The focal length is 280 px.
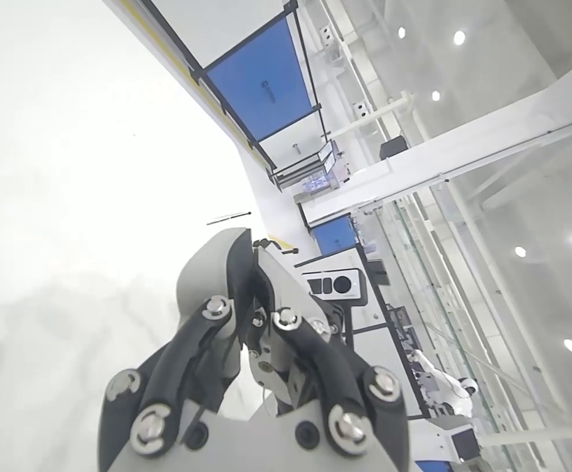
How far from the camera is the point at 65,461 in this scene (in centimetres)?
12.4

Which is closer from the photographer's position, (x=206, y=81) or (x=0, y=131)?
(x=0, y=131)

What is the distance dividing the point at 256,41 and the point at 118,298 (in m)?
2.73

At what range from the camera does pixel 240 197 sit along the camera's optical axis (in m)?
0.59

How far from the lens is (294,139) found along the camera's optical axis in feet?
11.78

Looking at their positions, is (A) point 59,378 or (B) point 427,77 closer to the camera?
(A) point 59,378

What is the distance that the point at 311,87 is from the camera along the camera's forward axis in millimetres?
2944

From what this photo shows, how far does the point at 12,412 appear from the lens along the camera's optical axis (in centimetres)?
11.3

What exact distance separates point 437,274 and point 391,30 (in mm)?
4731

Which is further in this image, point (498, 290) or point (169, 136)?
point (498, 290)

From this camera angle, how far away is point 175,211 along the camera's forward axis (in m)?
0.33

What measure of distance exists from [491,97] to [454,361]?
4.45 meters

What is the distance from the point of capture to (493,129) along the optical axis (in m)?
3.70

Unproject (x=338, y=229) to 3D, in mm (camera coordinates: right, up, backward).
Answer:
(908, 108, -4802)

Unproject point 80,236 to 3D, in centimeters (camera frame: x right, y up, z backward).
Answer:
(-16.4, 0.0, -18.8)

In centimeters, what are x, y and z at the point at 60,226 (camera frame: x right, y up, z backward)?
(-16.9, 0.7, -17.7)

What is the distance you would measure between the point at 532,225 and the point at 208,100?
15.842 feet

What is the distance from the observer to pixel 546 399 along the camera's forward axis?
14.258ft

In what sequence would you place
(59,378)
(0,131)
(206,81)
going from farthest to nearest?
(206,81)
(0,131)
(59,378)

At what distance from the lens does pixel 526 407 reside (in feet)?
15.28

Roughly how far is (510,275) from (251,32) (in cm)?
528.1

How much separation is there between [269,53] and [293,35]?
0.24m

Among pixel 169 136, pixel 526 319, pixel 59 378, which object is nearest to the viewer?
pixel 59 378
